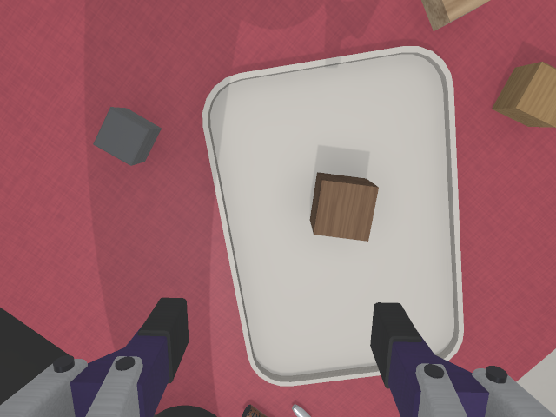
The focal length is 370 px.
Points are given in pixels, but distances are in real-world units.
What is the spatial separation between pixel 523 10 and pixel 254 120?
0.225 metres

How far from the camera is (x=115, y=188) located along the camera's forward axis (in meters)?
0.325

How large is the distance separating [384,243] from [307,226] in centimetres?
7.0

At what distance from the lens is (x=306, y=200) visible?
32.2 cm

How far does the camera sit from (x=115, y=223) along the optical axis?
1.092ft

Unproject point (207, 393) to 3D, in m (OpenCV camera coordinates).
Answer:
(-0.071, 0.186, 0.373)

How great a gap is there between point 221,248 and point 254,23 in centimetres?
19.1

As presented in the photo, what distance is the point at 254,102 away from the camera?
11.96 inches

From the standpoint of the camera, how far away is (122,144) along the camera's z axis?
0.932 feet

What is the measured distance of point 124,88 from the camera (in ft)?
1.003

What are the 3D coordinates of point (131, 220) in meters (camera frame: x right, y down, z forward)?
(-0.131, 0.010, 0.332)

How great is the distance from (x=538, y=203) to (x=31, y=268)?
0.459 metres

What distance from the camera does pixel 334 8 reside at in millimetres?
289

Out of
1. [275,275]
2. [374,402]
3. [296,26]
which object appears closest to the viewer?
[296,26]

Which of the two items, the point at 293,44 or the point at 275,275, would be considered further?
the point at 275,275

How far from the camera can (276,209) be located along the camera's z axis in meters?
0.325

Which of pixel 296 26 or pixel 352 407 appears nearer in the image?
pixel 296 26

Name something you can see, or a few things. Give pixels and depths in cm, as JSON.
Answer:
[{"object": "block", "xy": [343, 207], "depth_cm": 27.9}, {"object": "tray", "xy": [272, 195], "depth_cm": 32.2}]
